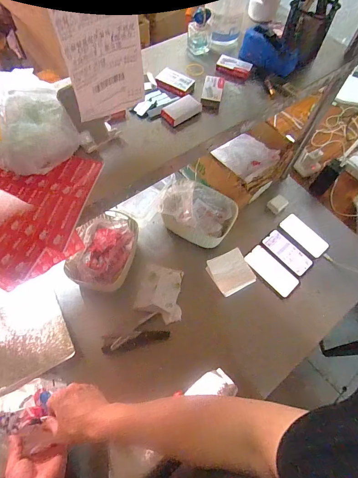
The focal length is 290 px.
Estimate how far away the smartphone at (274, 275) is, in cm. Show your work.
Edge pixels: (250, 252), (293, 291)
Physical span parallel to the image plane ≈ 17.3 cm
Span in pixels = √((293 − 250)² + (291 − 252)²) = 58 px
Depth = focal length × physical span ÷ span in pixels = 290 × 17.3 ÷ 58 = 86.5 cm
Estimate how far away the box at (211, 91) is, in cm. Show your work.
Edge pixels: (215, 76), (208, 110)
Physical span parallel to the image plane ≈ 6.8 cm
Span in pixels = √((215 − 208)² + (110 − 76)²) = 35 px
Depth = focal length × physical span ÷ span in pixels = 290 × 6.8 ÷ 35 = 56.3 cm
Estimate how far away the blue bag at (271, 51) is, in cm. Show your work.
Edge pixels: (243, 37), (296, 68)
Physical span parallel to the image plane ≈ 12.4 cm
Span in pixels = √((296 − 243)² + (68 − 37)²) = 61 px
Depth = focal length × physical span ÷ span in pixels = 290 × 12.4 ÷ 61 = 59.0 cm
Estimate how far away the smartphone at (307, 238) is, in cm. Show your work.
Edge pixels: (284, 218), (324, 253)
Physical span parallel to the image plane ≈ 16.5 cm
Span in pixels = √((324 − 284)² + (253 − 218)²) = 53 px
Depth = focal length × physical span ÷ span in pixels = 290 × 16.5 ÷ 53 = 90.3 cm
